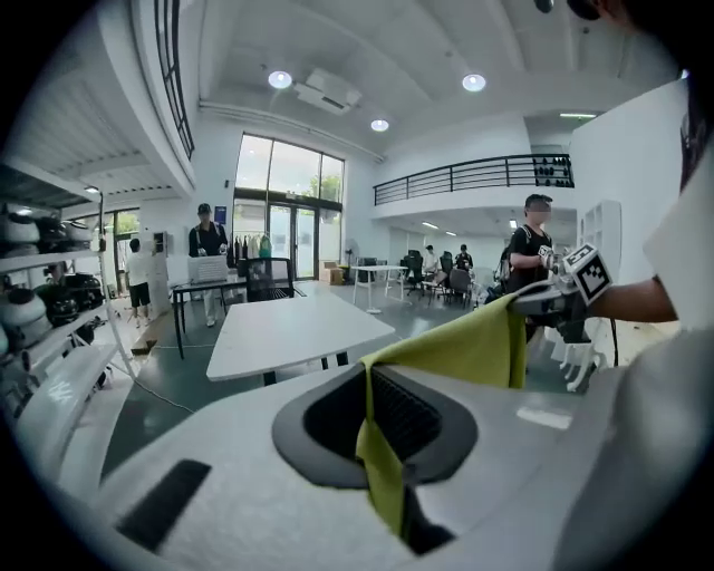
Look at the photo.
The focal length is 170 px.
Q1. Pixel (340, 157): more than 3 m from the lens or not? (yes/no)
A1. Yes

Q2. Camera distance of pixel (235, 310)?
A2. 0.82 m.

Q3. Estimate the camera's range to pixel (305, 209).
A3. The camera is 4.84 m from pixel (305, 209).

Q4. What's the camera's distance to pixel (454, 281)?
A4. 3.19 m.

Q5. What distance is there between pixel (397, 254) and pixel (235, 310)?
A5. About 7.35 m apart.

